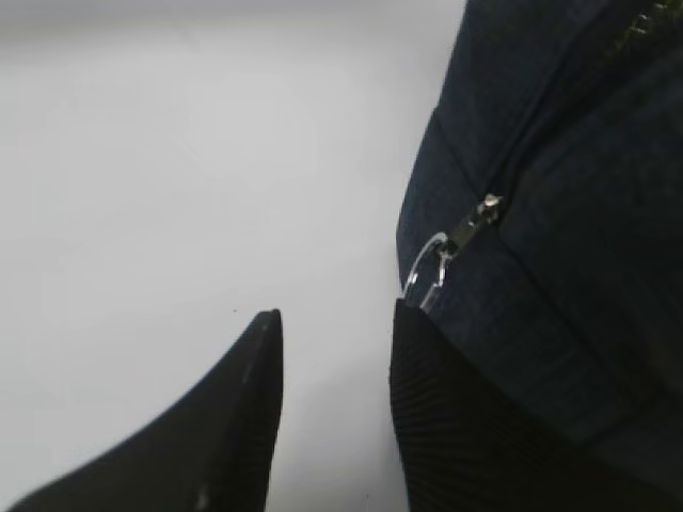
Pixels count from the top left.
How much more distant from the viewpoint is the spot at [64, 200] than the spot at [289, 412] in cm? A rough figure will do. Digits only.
5
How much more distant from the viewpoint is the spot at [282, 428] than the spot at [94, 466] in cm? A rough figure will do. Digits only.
13
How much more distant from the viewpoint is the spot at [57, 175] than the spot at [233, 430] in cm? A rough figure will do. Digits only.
18
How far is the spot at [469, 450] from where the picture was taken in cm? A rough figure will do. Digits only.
7
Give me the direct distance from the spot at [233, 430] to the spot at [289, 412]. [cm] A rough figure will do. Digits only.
13
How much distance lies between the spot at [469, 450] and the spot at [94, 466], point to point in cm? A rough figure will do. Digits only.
5
